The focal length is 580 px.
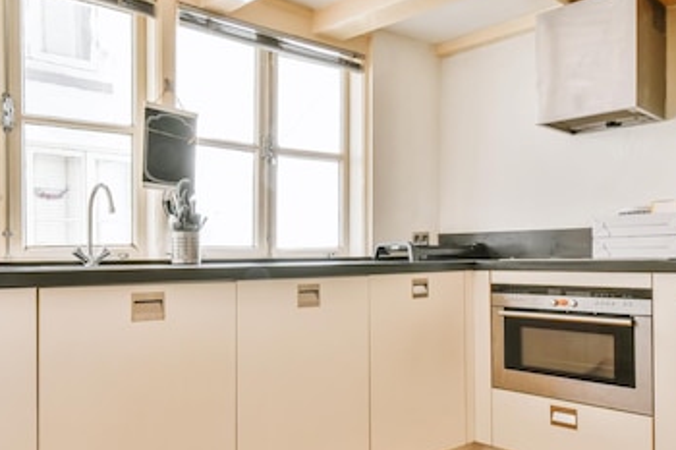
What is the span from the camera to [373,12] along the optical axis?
10.7 feet

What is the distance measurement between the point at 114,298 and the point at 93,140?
4.21 ft

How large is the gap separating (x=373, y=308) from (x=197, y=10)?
177cm

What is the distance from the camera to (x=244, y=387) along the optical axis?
194 centimetres

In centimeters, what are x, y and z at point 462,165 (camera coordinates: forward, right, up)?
(407, 80, 39)

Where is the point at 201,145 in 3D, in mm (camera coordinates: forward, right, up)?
(3084, -743, 422)

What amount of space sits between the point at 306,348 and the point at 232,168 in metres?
1.43

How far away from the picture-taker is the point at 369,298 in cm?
242

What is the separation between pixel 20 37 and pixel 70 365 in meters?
1.60

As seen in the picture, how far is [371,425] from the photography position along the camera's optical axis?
2.39 m

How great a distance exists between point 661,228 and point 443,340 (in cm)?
104

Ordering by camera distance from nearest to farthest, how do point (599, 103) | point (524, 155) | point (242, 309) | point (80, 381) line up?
point (80, 381)
point (242, 309)
point (599, 103)
point (524, 155)

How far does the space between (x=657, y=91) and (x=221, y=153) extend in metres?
2.22

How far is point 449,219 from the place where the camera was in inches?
162

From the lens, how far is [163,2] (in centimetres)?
285

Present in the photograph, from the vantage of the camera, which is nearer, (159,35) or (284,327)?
(284,327)

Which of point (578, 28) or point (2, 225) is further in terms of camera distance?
point (578, 28)

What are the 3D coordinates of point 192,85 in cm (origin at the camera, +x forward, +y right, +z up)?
(305, -78, 73)

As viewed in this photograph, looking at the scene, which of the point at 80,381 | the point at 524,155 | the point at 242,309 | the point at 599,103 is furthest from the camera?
the point at 524,155

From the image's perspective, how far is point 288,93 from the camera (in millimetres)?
3547

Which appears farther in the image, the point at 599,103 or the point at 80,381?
the point at 599,103

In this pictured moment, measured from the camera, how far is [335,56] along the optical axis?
3664 millimetres

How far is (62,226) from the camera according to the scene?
97.8 inches
